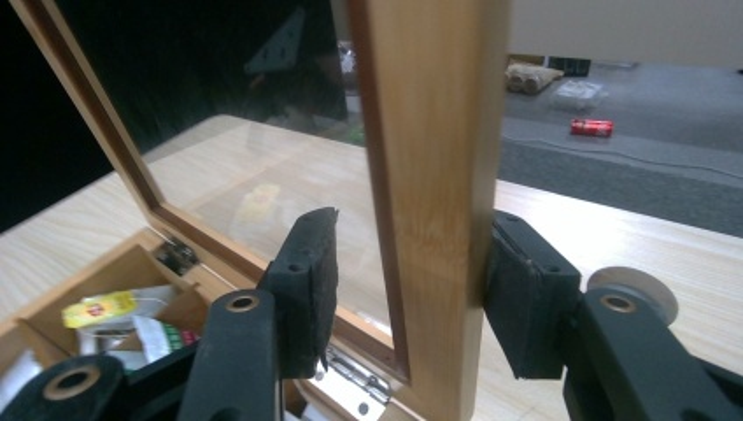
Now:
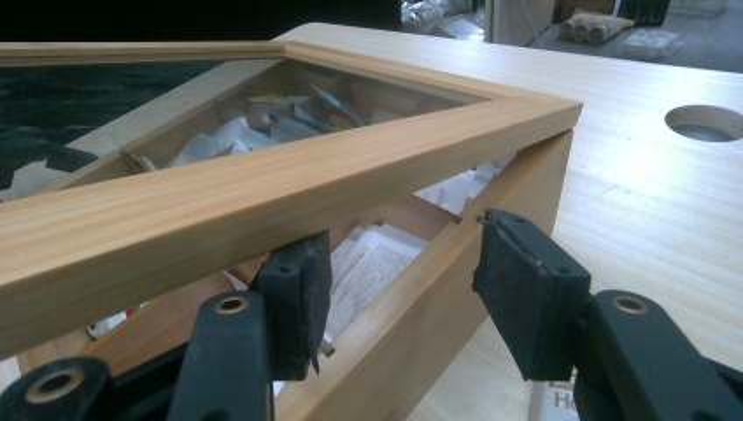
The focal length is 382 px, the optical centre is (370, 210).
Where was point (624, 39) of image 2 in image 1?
[556, 89]
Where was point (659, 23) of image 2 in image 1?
[585, 74]
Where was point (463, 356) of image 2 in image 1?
out of view
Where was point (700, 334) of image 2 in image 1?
out of view
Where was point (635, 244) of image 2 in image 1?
out of view
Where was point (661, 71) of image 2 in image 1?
[580, 210]
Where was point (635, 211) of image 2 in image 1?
out of view
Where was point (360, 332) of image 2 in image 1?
out of view
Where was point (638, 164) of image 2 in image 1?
hidden
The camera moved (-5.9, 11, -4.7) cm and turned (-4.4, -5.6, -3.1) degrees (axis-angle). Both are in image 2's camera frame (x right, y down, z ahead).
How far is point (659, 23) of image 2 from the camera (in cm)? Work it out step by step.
Same point in image 1: (585, 74)
Lens distortion: small
Without the rotation = (585, 74) rotated by (4.4, 5.6, 3.1) degrees = (654, 44)
Parallax in y = 44 − 23 = 21 px
Pixels from centre = 44 − 210 = -166 px
Depth = (focal length × move down − pixels from centre × move ahead) ÷ parallax = (382 × 11 − (-166) × (-4.7)) ÷ 21 = (4202 − 780.2) ÷ 21 = 3421.8 ÷ 21 = 162.9 cm
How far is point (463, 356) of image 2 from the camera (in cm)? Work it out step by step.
Same point in image 1: out of view, so can't triangulate
Depth by eye ≈ 18.6 cm
